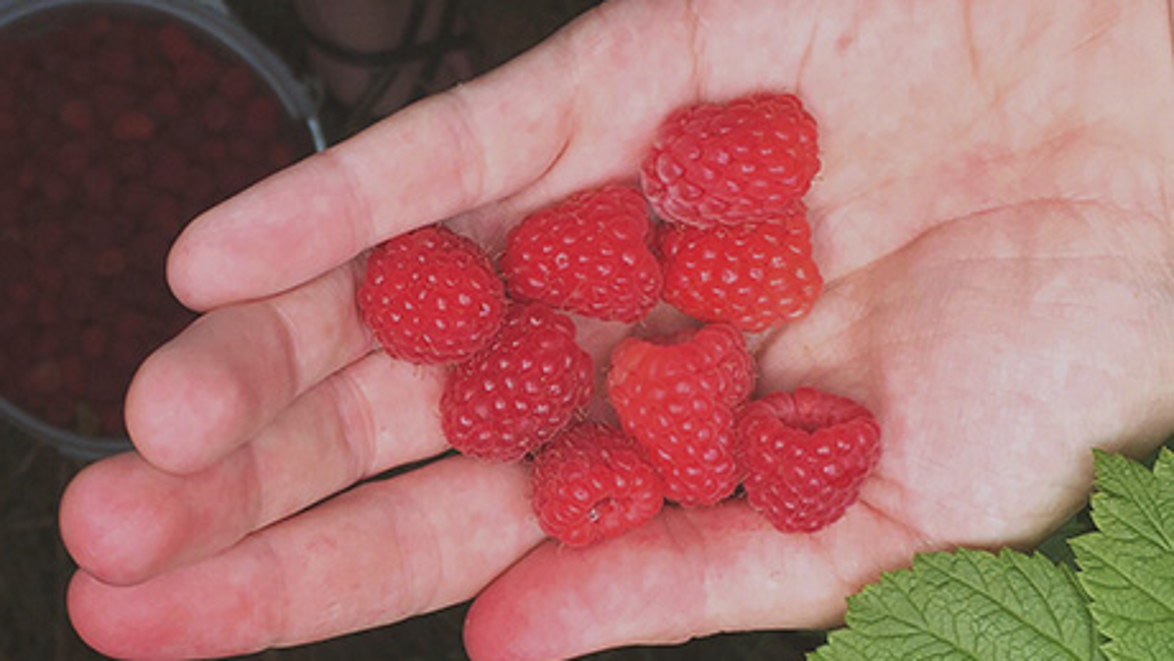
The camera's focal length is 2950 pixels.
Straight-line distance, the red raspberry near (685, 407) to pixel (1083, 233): seven centimetres.
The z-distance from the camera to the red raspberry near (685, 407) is forty-five centimetres.
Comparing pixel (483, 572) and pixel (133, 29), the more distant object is pixel (133, 29).
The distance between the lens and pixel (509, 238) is forty-seven centimetres.
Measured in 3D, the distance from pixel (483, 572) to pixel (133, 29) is eighteen centimetres.
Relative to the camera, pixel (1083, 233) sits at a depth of forty-five centimetres.
